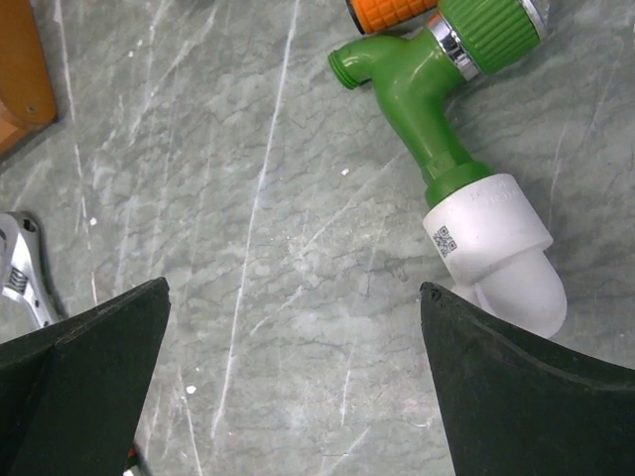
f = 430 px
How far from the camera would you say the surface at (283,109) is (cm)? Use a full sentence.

Looking through the camera, the surface at (283,109) is about 23.6 cm away.

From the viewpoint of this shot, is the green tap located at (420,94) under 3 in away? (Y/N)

N

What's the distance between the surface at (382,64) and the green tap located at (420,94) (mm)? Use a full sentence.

Measured point to point, the surface at (382,64) and the green tap located at (420,94) are 24 mm apart.

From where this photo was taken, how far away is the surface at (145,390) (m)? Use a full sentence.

From where the picture was taken, the surface at (145,390) is about 0.130 m away.

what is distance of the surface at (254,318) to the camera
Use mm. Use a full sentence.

The distance between the lens and the surface at (254,318) is 252 mm.

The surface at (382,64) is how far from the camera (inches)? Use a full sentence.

The distance from the camera to the surface at (382,64) is 7.3 in.

